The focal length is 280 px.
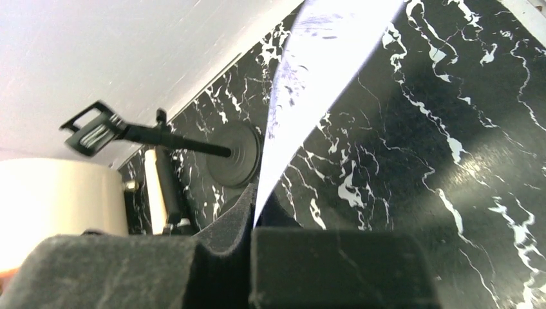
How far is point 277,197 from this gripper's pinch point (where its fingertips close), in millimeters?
262

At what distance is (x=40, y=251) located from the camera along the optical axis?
3.3 centimetres

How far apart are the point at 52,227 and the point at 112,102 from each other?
227 millimetres

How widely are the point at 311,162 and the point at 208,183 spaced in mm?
197

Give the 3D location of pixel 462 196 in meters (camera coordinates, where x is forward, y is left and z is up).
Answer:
(0.287, -0.196, -0.040)

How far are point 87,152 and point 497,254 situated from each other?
406 millimetres

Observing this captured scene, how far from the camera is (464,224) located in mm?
283

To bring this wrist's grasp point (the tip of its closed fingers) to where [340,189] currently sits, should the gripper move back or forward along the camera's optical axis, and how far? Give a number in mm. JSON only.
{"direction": "forward", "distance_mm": 209}

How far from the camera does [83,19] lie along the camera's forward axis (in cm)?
36.6

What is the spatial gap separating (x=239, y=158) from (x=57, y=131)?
1.196ft

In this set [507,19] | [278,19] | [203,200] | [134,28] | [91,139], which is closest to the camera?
[91,139]

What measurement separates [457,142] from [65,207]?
0.552 meters

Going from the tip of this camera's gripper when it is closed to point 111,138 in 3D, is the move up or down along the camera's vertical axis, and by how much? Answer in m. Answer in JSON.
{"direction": "up", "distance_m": 0.036}

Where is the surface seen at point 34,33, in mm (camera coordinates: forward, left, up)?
(362, 313, 162)

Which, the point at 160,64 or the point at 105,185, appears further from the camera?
the point at 105,185

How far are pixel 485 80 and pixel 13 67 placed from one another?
1.967 ft

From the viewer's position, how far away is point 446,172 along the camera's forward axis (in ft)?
0.975

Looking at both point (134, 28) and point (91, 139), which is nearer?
point (91, 139)

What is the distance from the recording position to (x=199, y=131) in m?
0.519

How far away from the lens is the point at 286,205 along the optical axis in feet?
1.309

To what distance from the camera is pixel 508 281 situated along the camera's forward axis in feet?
0.850

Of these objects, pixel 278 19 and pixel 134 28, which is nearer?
pixel 134 28

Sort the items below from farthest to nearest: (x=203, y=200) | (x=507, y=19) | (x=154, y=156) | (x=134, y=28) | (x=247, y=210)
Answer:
(x=154, y=156)
(x=203, y=200)
(x=134, y=28)
(x=507, y=19)
(x=247, y=210)

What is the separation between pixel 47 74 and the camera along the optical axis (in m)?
0.415

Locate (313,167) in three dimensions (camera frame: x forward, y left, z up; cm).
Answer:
(38.3, -5.5, -1.3)

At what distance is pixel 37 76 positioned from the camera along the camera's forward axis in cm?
41.4

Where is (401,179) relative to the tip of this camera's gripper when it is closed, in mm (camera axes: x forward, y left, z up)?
(171, -155, -8)
